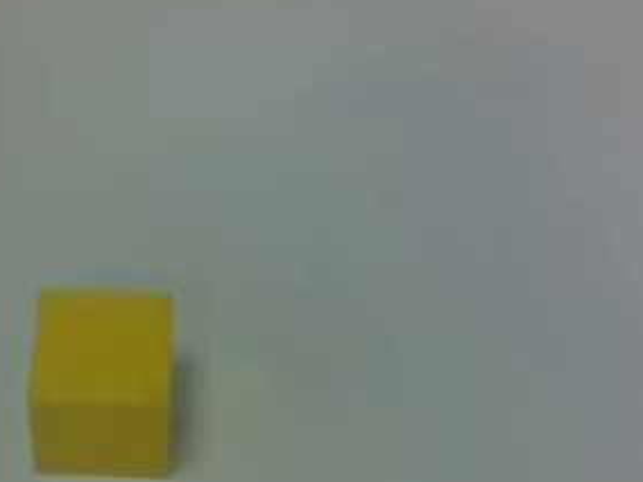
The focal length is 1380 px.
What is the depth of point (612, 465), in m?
0.41
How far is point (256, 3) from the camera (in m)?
0.54
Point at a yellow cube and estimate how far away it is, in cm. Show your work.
Position in the image: (100, 376)
Edge pixels: (100, 293), (100, 474)
Span in pixels = 474 - 293 = 181 px
Real span ≈ 5.3 cm
Distance from the camera = focal length * real span / span in pixels = 1380 * 5.3 / 181 = 40.4 cm
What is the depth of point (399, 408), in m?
0.42
